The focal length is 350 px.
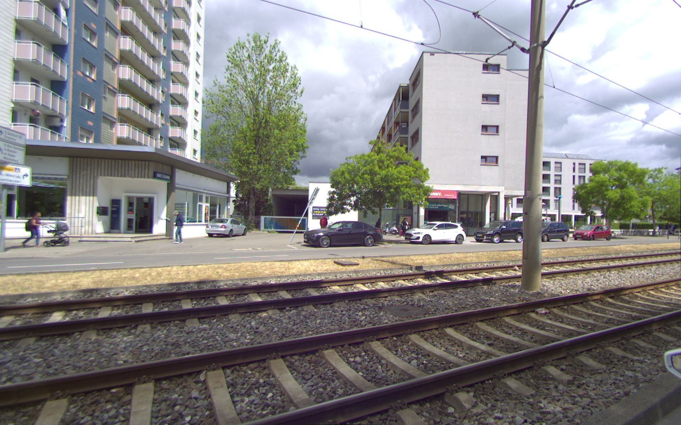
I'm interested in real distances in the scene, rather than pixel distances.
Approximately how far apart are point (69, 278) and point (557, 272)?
40.4ft

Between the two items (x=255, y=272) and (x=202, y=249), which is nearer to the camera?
(x=255, y=272)

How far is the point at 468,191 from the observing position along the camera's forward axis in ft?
123

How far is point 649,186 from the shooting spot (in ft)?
129

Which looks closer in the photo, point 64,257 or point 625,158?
point 64,257

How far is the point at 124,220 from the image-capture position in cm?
2123

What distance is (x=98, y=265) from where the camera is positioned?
9.18 m

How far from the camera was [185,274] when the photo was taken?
795 centimetres

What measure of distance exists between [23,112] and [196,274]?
27341mm

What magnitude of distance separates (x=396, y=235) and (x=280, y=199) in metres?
23.7

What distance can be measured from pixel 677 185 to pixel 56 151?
5668cm

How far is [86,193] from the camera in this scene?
63.1ft

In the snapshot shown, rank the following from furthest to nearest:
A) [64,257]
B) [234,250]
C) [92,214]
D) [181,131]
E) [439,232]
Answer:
[181,131], [439,232], [92,214], [234,250], [64,257]

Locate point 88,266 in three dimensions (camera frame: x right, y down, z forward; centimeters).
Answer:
(-660, 128, 906)

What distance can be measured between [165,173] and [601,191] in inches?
1579

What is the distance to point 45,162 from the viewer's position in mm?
18944

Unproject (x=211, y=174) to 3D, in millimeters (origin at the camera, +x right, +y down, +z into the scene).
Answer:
(-10470, -3092, 27730)

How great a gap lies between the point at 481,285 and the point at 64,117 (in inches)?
1301

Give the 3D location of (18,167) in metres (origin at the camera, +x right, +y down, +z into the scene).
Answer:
(-13.48, -1.90, 14.49)

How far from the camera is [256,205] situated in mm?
45167

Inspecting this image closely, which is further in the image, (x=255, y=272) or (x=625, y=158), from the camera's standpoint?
(x=625, y=158)

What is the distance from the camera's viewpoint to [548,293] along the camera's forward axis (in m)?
7.46

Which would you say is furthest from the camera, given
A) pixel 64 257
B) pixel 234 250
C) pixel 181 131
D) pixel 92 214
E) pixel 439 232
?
pixel 181 131
